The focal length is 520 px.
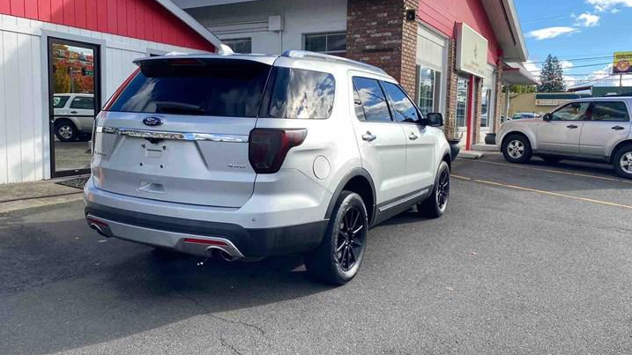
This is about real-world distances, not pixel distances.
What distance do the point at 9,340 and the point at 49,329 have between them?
9.6 inches

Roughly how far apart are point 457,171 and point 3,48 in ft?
30.1

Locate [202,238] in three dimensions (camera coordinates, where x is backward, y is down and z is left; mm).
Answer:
(-3546, 412, 771)

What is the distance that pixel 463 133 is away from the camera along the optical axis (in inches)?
681

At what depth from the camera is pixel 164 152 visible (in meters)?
3.71

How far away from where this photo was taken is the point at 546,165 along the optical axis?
547 inches

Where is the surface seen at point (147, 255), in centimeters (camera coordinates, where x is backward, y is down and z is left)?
(-509, 76, 164)

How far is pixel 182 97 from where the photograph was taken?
3853 millimetres

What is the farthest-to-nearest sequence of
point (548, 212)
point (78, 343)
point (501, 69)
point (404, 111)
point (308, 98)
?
point (501, 69) > point (548, 212) > point (404, 111) > point (308, 98) > point (78, 343)

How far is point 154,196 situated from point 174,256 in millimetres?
1458

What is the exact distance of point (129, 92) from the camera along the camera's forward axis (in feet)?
13.6

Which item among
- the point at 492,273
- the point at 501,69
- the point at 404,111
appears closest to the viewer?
the point at 492,273

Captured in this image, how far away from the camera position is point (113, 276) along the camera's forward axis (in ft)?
14.8

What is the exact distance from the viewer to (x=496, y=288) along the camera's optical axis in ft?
14.6

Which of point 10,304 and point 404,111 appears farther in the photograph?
point 404,111

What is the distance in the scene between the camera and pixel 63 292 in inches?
162

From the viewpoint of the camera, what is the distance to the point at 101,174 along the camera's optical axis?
13.3ft

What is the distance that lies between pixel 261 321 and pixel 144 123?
5.39 feet

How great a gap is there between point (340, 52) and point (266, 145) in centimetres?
928

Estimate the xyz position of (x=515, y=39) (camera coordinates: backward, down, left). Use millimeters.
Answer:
(-19921, -5229, -7524)

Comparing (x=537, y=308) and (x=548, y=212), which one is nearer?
(x=537, y=308)

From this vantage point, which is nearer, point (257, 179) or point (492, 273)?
point (257, 179)

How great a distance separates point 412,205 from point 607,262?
6.66 feet
